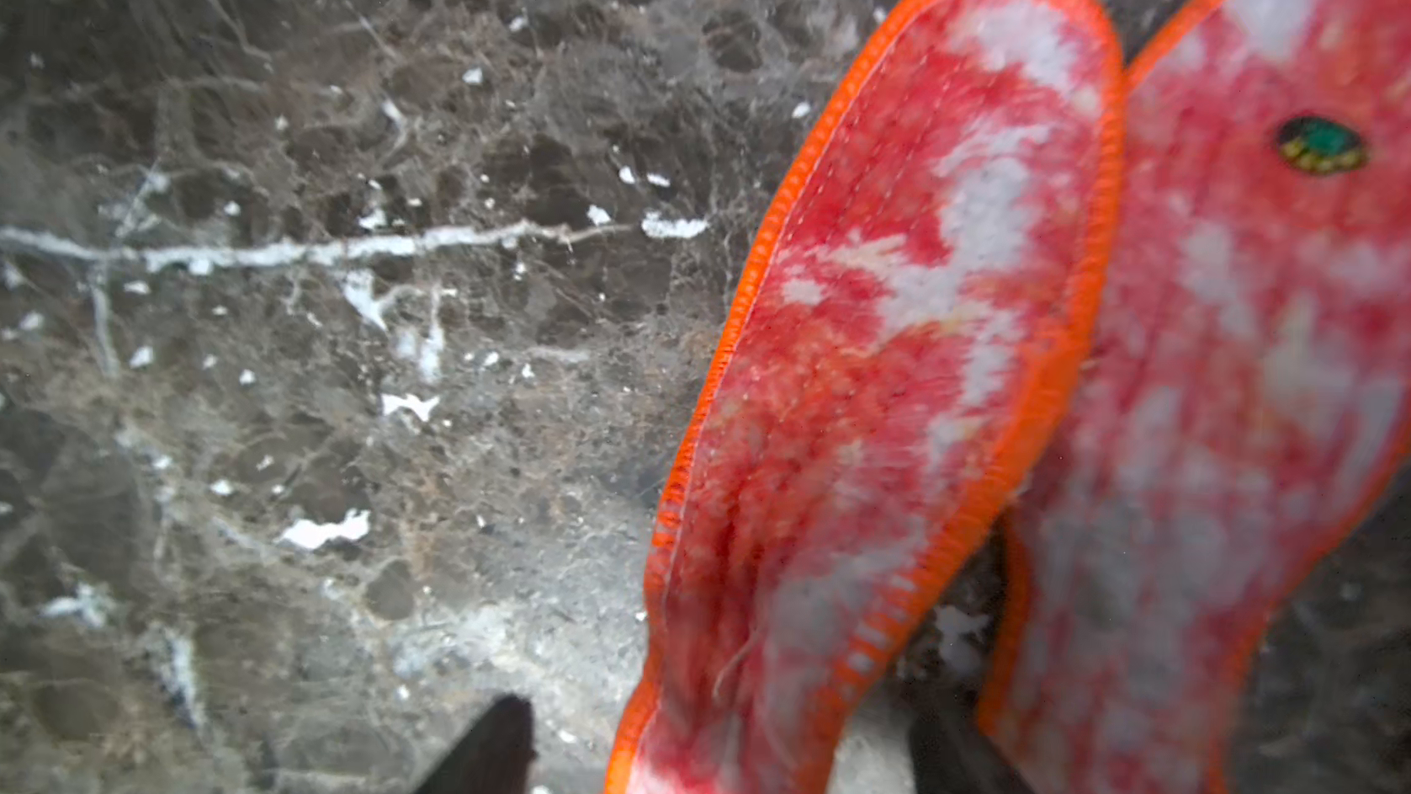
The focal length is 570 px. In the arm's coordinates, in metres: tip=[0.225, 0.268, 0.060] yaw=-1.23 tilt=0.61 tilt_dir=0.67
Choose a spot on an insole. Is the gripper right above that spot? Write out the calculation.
Insole: at (918, 296)
Going straight down, the gripper lands at: (737, 682)
Error right in the image ≈ 0.036 m
Error up in the image ≈ 0.071 m
Image right, in the arm's axes = (cos(yaw), sin(yaw)) = (cos(-1.23), sin(-1.23)) = (0.334, -0.942)
Image up, in the arm's axes = (-sin(yaw), cos(yaw)) = (0.942, 0.334)
Move = error right · image right + error up · image up = 0.036 · (0.334, -0.942) + 0.071 · (0.942, 0.334) = (0.079, -0.010) m
New position = tip + move = (0.225, 0.268) + (0.079, -0.010) = (0.304, 0.258) m
Length of the move = √(0.079² + (-0.010)²) = 0.080 m
Lined up (within 0.02 m)? 0.080 ≥ 0.02, so no
